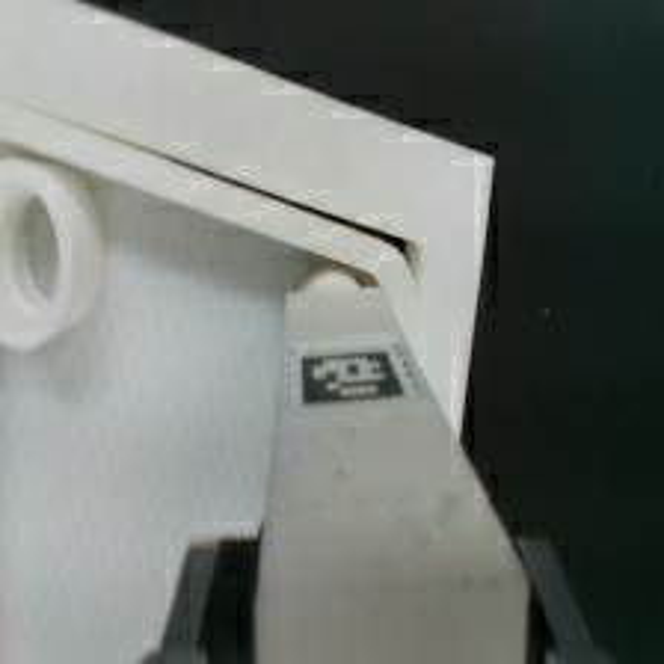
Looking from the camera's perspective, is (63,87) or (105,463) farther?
(105,463)

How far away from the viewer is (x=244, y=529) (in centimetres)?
18.6

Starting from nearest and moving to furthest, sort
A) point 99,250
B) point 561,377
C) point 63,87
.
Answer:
point 63,87, point 99,250, point 561,377

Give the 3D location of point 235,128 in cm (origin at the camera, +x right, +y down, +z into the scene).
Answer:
(-3.2, -3.6, 14.9)

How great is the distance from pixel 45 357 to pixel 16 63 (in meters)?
0.06

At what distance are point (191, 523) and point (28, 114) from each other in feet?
0.32

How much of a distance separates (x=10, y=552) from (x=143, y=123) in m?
0.11

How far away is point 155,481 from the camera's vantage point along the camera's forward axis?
0.18 m

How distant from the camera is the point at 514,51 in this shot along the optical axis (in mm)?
179

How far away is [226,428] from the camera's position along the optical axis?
0.599 ft

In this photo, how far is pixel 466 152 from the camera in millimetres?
154

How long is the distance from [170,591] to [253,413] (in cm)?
5.2

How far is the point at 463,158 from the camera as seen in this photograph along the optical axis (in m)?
0.15

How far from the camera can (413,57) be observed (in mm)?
177

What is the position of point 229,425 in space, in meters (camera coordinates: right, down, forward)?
(-0.042, 0.022, 0.183)

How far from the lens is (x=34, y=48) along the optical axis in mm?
145

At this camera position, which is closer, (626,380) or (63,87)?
(63,87)

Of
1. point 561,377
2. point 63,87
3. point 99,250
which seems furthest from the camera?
point 561,377

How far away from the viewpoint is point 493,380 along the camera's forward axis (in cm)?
18.9

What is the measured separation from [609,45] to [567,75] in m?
0.02

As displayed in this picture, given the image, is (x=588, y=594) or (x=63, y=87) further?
(x=588, y=594)

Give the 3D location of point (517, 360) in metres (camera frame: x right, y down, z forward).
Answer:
(0.073, 0.008, 0.189)

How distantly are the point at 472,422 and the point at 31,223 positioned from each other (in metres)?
0.17
